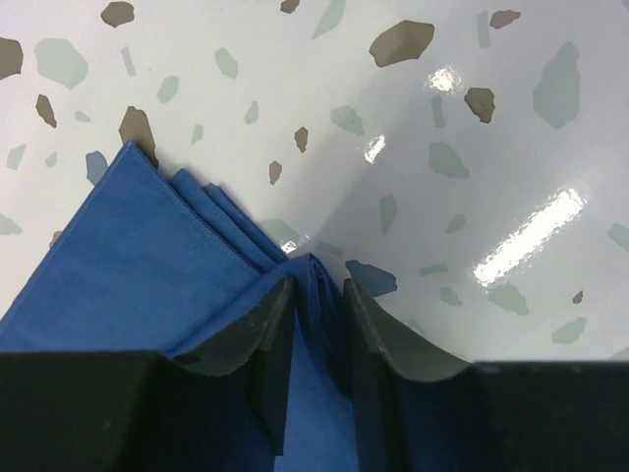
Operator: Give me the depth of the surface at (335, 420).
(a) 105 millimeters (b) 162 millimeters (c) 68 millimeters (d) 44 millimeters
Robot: (b) 162 millimeters
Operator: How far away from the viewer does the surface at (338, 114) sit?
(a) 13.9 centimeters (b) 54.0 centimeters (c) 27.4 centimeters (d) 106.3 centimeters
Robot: (a) 13.9 centimeters
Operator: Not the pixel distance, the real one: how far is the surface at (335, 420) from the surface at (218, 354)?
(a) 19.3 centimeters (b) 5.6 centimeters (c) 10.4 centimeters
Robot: (c) 10.4 centimeters
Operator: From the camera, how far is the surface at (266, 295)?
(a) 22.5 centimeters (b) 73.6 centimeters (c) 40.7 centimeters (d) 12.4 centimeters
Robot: (d) 12.4 centimeters
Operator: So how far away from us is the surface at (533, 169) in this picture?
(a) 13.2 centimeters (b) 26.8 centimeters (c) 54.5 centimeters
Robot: (a) 13.2 centimeters
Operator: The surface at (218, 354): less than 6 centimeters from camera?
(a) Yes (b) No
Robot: (b) No
